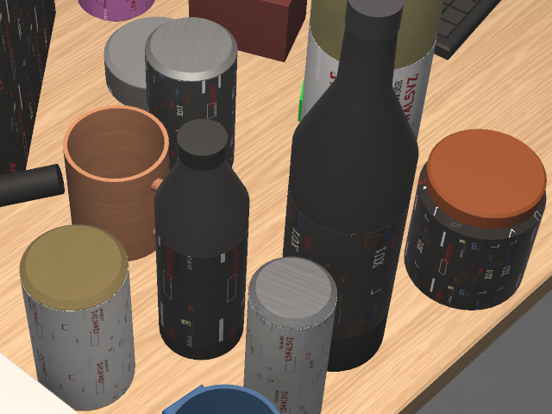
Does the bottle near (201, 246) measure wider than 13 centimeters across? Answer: nope
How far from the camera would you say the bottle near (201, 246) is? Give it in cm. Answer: It's roughly 78.6 centimeters from the lens.
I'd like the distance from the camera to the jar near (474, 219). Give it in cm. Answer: I'd estimate 84.4 centimeters.
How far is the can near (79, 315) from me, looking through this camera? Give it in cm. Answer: Close to 76.5 centimeters.
